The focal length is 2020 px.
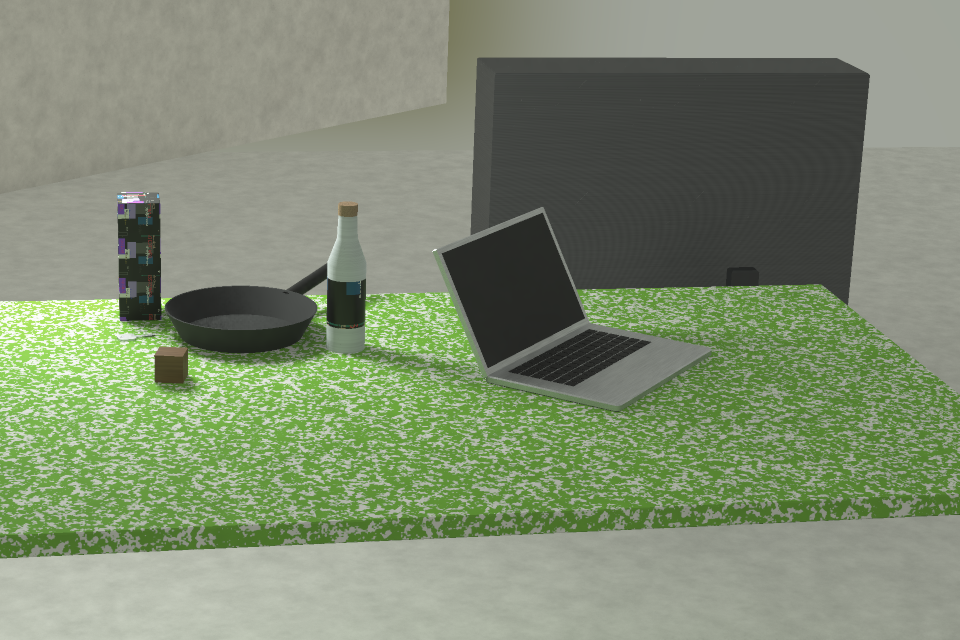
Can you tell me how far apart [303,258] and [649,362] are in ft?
10.996

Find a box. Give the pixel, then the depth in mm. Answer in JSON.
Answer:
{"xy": [139, 256], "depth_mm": 3217}

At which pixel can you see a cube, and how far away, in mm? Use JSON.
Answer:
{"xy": [171, 365], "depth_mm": 2958}

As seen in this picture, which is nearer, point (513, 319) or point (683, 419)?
point (683, 419)

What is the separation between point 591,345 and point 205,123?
4.746 metres

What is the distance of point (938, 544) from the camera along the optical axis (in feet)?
14.307

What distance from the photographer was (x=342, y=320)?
3.112 m

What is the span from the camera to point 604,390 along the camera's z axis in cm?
297.1

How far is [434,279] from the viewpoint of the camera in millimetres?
6174

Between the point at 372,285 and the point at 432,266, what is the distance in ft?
0.959

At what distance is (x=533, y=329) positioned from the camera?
315.1 cm

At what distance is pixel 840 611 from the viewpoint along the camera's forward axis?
13.188 ft

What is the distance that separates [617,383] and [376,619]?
110.2 centimetres

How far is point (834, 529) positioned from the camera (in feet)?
14.497

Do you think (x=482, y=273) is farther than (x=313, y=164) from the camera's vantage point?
No

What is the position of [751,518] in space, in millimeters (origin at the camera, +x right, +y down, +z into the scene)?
(351, 256, 2612)

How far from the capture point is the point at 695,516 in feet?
8.514

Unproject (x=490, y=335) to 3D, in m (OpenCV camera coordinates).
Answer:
(0.016, 0.023, 3.052)

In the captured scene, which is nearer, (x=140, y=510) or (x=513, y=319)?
(x=140, y=510)
